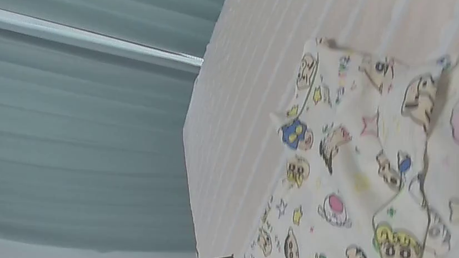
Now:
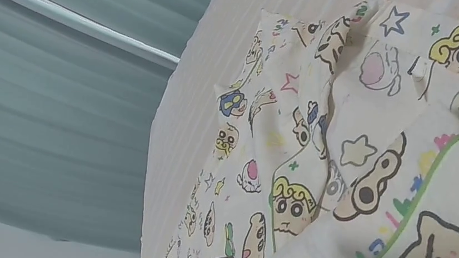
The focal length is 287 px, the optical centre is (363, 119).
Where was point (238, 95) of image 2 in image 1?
[300, 126]
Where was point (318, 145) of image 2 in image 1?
[417, 195]
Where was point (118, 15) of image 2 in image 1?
[131, 27]
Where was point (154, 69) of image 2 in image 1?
[176, 75]
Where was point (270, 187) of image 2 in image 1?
[372, 231]
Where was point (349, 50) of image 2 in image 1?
[437, 106]
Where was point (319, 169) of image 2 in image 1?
[419, 216]
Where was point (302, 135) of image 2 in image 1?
[391, 180]
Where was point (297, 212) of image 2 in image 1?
[405, 256]
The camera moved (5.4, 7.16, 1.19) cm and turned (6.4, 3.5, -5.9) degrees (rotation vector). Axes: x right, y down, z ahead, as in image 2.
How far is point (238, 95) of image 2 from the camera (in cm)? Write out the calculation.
In image 1: (300, 126)
Lens distortion: too large to triangulate
Estimated depth ~ 35.8 cm
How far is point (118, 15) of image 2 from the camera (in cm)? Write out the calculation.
In image 1: (131, 27)
Lens distortion: too large to triangulate
Estimated depth ~ 113.6 cm
